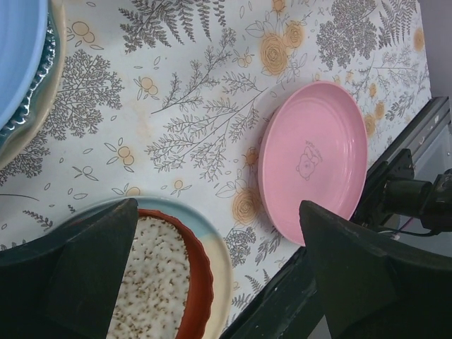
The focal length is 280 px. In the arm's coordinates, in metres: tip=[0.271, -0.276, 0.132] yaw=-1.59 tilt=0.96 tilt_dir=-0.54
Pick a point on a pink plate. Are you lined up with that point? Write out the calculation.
Pink plate: at (313, 159)
Going straight down, the gripper lands at: (143, 183)
Error right in the picture ≈ 0.221 m
Error up in the picture ≈ 0.016 m
Picture right, in the arm's axes = (cos(yaw), sin(yaw)) = (cos(-1.59), sin(-1.59)) = (-0.019, -1.000)
Picture up, in the arm's axes = (-sin(yaw), cos(yaw)) = (1.000, -0.019)
Move = error right · picture right + error up · picture up = 0.221 · (-0.019, -1.000) + 0.016 · (1.000, -0.019) = (0.012, -0.221) m
Target = tip + move = (0.271, -0.276) + (0.012, -0.221) = (0.283, -0.497) m
Distance to move = √(0.012² + (-0.221)²) = 0.221 m
Lined up (within 0.02 m)? 0.221 ≥ 0.02, so no
